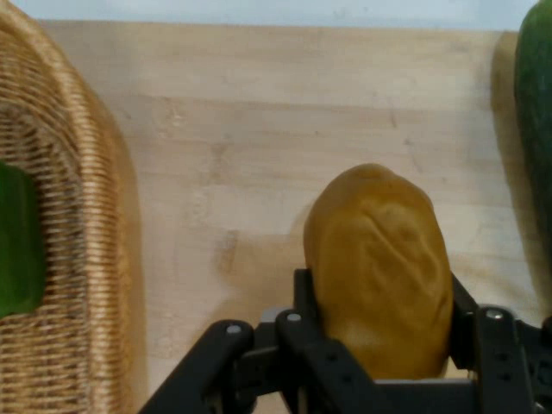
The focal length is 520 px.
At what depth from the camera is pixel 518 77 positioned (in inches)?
9.67

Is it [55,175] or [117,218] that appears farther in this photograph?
[55,175]

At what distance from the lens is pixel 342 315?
150 mm

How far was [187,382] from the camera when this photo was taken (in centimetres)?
11.3

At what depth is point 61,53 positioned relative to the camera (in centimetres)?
23.3

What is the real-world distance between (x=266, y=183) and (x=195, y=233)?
0.048m

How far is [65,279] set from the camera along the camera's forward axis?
288mm

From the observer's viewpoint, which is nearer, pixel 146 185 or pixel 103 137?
pixel 103 137

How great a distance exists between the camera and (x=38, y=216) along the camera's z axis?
0.293 meters

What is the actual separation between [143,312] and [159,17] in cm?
18.0

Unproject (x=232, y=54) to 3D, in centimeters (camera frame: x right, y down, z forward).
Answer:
(-2.5, -8.8, 30.3)

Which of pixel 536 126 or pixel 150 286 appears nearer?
pixel 536 126

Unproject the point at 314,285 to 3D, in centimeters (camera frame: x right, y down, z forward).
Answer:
(1.2, 2.4, 16.2)

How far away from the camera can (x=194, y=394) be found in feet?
0.356

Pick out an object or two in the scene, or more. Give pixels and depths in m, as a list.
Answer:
- yellow-brown potato (379, 268): 0.150 m

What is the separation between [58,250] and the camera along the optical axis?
29.1cm

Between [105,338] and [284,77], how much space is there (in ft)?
0.555

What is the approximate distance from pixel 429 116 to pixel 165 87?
0.493 feet
